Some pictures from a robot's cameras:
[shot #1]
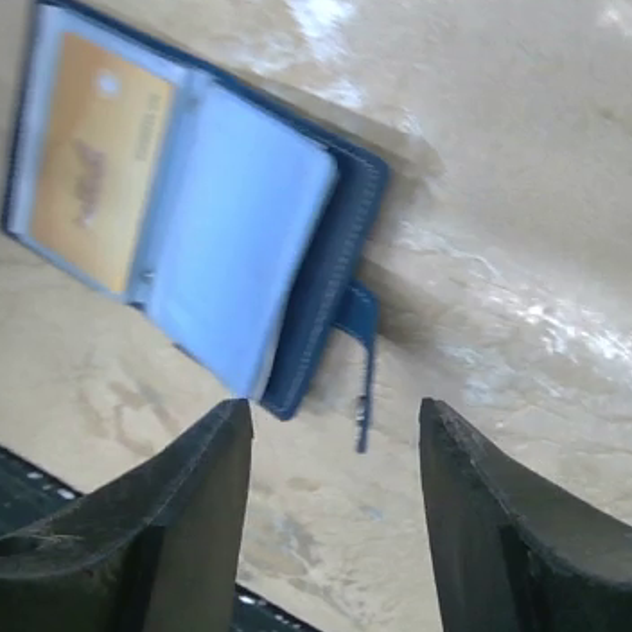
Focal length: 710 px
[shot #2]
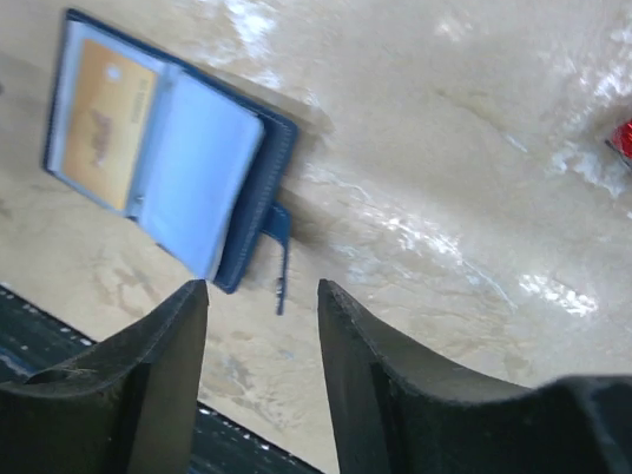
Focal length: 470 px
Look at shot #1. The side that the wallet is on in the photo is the left.
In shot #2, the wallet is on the left.
